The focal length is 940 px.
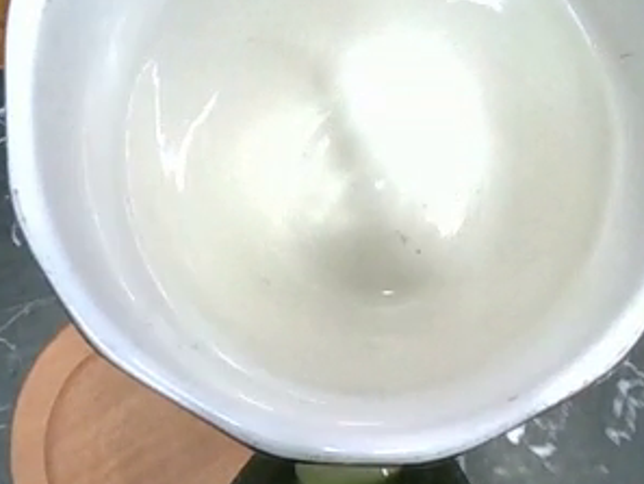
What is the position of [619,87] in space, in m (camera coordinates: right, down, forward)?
(0.036, -0.019, 0.114)

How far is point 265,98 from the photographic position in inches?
4.97

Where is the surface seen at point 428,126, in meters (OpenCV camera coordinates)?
(0.014, -0.015, 0.124)

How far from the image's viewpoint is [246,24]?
0.411 ft

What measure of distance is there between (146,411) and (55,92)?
0.139 m

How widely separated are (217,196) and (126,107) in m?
0.016

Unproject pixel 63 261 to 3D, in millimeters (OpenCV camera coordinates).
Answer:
(-30, 3, 115)

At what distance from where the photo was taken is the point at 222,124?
0.127 m

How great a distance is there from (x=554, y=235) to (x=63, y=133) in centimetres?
6.1

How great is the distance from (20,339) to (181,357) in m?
0.148

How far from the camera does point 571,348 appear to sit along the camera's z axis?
0.110 meters

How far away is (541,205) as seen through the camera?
119mm

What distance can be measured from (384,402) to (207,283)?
0.028 meters

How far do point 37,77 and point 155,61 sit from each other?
1.5cm

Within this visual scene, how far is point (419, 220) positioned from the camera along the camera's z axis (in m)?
0.125

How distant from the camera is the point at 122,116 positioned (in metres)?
0.124

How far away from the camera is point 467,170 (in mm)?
124

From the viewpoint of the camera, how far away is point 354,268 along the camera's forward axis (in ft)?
0.412
